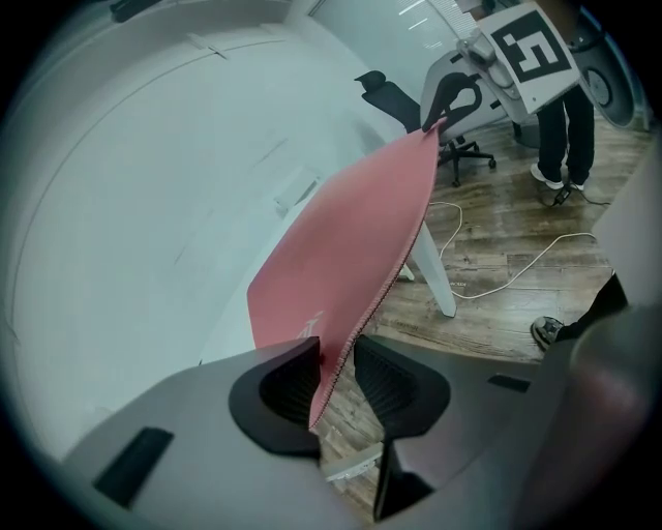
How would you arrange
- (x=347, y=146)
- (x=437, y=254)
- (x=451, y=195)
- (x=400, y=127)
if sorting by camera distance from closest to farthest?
1. (x=437, y=254)
2. (x=451, y=195)
3. (x=347, y=146)
4. (x=400, y=127)

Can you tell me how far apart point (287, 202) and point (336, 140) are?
2.708 feet

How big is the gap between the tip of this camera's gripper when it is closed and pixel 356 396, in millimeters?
938

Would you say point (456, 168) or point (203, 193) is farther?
point (456, 168)

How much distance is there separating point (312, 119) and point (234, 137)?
0.671 m

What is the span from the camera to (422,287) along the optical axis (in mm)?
826

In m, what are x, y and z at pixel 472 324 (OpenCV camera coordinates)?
(0.625, 0.279, 0.536)

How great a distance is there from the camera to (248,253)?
2.502 ft

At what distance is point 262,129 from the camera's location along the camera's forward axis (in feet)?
2.534

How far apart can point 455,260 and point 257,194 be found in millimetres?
1177

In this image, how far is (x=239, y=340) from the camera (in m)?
0.280

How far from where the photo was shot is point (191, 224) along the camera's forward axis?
1.939 ft

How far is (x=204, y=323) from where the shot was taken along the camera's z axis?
615mm

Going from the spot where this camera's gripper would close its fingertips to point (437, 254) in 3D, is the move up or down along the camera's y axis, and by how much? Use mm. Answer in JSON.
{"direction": "up", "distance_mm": 76}

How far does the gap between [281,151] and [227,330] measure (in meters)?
1.034

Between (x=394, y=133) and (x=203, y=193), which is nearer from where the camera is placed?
(x=203, y=193)

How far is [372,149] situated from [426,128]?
1692mm

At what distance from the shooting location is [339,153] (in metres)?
1.153

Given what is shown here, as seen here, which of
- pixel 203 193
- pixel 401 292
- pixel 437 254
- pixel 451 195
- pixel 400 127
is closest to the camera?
pixel 437 254

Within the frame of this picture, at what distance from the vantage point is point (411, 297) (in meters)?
0.843

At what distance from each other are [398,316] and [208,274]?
1.038m

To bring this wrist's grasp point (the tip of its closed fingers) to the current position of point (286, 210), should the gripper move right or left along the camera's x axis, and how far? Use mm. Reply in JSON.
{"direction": "left", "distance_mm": 273}

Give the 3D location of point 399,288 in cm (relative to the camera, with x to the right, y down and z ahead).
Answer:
(42.2, 16.3, 93.2)

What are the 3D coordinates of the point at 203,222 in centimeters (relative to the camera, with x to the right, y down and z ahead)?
(-63.5, -19.9, 62.4)

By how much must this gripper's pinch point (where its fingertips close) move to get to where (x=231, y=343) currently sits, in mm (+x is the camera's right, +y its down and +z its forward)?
(-246, 136, 194)

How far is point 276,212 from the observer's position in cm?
85.4

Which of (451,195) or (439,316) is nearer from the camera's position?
(439,316)
